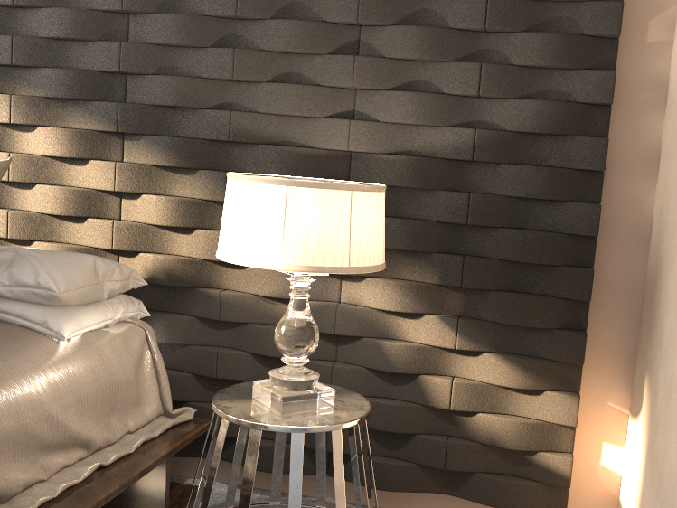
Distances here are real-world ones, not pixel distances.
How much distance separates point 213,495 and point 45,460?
77cm

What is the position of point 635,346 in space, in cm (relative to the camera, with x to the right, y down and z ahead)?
(94, 29, 245)

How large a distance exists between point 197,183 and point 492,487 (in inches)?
54.6

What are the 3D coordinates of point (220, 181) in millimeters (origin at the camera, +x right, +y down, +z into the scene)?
(-387, -239, 2658)

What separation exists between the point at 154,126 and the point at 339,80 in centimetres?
66

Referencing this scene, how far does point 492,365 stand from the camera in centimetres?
249

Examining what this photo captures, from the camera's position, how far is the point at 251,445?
2080 mm

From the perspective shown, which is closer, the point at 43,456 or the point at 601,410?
the point at 43,456

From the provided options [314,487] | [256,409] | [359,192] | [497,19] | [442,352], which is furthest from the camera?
[314,487]

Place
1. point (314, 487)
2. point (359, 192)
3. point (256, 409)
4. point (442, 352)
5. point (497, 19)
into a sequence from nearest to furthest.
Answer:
point (359, 192) < point (256, 409) < point (497, 19) < point (442, 352) < point (314, 487)

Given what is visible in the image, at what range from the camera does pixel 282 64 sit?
8.53 feet

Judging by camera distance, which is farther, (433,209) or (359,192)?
(433,209)

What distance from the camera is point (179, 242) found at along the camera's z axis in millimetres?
2753

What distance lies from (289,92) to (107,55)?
0.65m

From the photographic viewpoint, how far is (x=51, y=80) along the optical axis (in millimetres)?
2783

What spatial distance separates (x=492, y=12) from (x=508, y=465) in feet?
4.67

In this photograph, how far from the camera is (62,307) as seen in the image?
7.85ft

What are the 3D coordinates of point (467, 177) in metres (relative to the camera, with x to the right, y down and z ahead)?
(0.41, -0.24, 2.49)

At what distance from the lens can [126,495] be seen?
2455mm

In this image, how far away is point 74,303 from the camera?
2.43 meters

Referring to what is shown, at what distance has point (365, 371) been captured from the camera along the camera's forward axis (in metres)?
2.61

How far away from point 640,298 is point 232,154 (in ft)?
4.60

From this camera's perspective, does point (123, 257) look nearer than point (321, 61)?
No
